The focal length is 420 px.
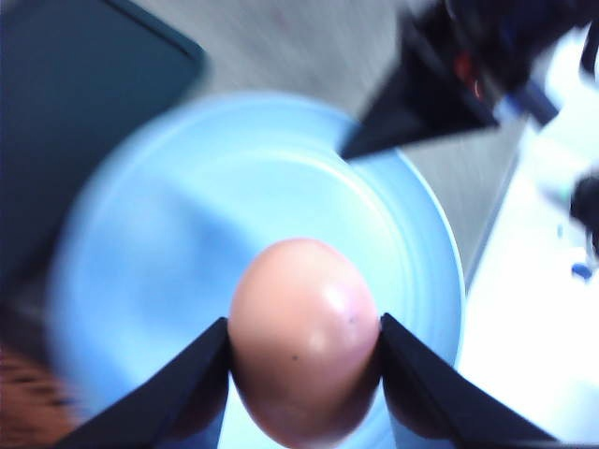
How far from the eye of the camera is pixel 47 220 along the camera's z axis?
0.284 m

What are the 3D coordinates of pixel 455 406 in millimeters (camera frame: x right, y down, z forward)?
(26, 33, 78)

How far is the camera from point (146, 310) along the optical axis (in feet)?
0.674

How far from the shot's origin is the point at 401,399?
0.098 metres

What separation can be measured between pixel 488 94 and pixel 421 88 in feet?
0.102

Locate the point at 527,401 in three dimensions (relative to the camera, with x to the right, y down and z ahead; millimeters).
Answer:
(160, 132, 317)

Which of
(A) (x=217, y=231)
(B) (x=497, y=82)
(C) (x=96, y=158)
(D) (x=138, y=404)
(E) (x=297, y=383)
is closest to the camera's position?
(D) (x=138, y=404)

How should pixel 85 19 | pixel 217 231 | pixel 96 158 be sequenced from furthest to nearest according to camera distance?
pixel 85 19
pixel 96 158
pixel 217 231

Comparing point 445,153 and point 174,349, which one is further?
point 445,153

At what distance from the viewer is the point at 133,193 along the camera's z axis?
0.682 feet

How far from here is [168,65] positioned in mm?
339

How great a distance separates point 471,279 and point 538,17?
0.210m

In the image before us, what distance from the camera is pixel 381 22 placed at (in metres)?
0.406

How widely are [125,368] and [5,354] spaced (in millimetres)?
62

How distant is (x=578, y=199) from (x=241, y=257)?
0.309 meters

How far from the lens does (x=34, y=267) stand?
0.272m

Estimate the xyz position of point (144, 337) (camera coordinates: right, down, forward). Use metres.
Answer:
(-0.079, 0.054, 0.203)

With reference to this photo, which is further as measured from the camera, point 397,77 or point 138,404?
point 397,77

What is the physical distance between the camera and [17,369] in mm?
203

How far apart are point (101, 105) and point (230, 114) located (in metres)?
0.151

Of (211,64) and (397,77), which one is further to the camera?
(211,64)

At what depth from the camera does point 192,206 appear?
22.4 cm

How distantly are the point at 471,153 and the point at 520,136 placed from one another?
58 mm
